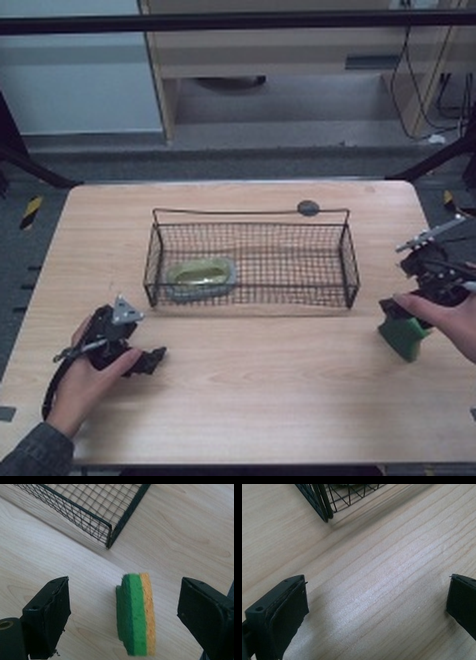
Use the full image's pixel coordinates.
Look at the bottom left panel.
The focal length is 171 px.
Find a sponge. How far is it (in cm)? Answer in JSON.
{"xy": [135, 615], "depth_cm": 15.0}
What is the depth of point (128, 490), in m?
0.280
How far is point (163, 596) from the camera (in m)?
0.259
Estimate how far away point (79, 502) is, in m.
0.270
